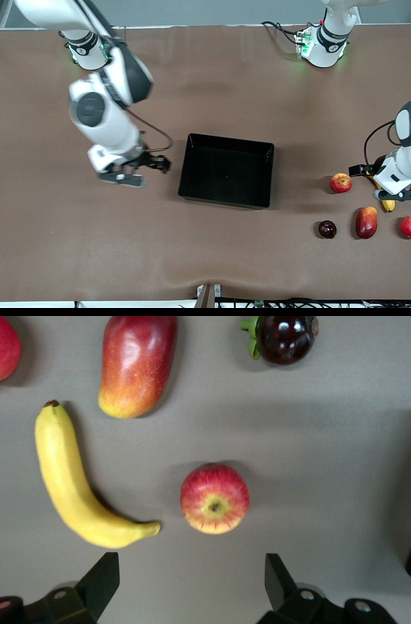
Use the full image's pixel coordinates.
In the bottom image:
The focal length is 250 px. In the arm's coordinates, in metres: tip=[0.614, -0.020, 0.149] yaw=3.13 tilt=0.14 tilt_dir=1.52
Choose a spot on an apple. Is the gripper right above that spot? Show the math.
Apple: pixel (215, 499)
Where the gripper would land: (198, 513)
Offset right in the picture ≈ 0.019 m
Offset up in the picture ≈ 0.015 m
Picture right, in the arm's axes = (cos(yaw), sin(yaw)) = (cos(3.13), sin(3.13)) = (-1.000, 0.012)
Picture up, in the arm's axes = (-sin(yaw), cos(yaw)) = (-0.012, -1.000)
Move = offset right × picture right + offset up × picture up = 0.019 × (-1.000, 0.012) + 0.015 × (-0.012, -1.000) = (-0.019, -0.015) m
New position = tip + move = (0.614, -0.020) + (-0.019, -0.015) = (0.595, -0.035) m
Length of the move = √((-0.019)² + (-0.015)²) = 0.024 m
Lined up (within 0.02 m)? 0.024 ≥ 0.02, so no
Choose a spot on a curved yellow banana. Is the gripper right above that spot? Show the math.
Curved yellow banana: pixel (71, 488)
Where the gripper would land: (198, 513)
Offset right in the picture ≈ -0.142 m
Offset up in the picture ≈ 0.021 m
Picture right, in the arm's axes = (cos(yaw), sin(yaw)) = (cos(3.13), sin(3.13)) = (-1.000, 0.012)
Picture up, in the arm's axes = (-sin(yaw), cos(yaw)) = (-0.012, -1.000)
Move = offset right × picture right + offset up × picture up = -0.142 × (-1.000, 0.012) + 0.021 × (-0.012, -1.000) = (0.142, -0.023) m
New position = tip + move = (0.614, -0.020) + (0.142, -0.023) = (0.756, -0.043) m
Length of the move = √(0.142² + (-0.023)²) = 0.144 m
Lined up (within 0.02 m)? 0.144 ≥ 0.02, so no
